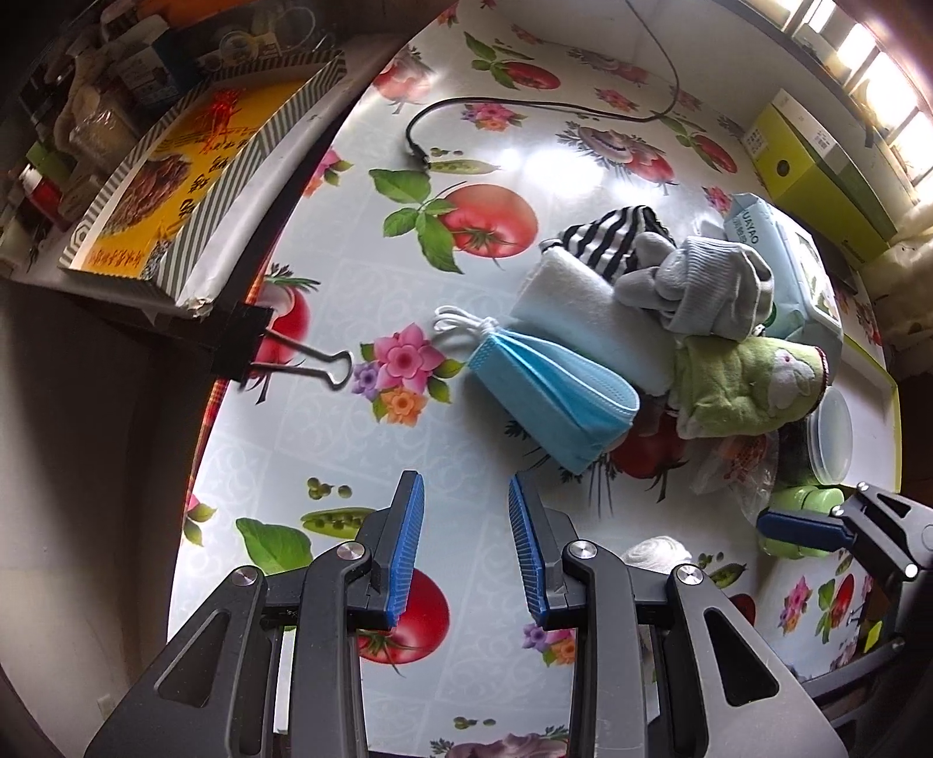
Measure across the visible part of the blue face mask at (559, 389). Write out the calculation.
Physical span ≈ 9.7 cm
Endpoints: (488, 318), (615, 445)
Span in pixels = sqrt((615 - 488)^2 + (445 - 318)^2) = 180 px
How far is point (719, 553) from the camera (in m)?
0.183
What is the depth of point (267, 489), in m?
0.177
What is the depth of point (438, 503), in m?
0.183
